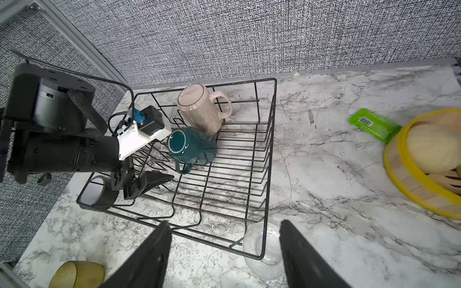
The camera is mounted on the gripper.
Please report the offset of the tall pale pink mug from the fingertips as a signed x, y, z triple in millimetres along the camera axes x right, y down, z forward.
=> (-63, -119, 298)
